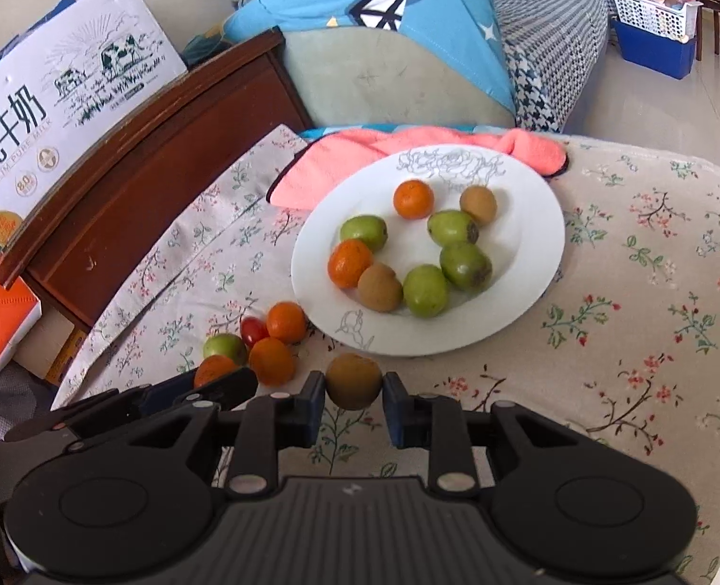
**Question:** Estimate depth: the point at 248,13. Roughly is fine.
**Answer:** 40 cm

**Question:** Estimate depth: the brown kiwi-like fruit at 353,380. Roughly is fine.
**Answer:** 13 cm

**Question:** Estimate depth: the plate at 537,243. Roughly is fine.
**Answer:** 21 cm

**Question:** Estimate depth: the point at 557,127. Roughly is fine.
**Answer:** 42 cm

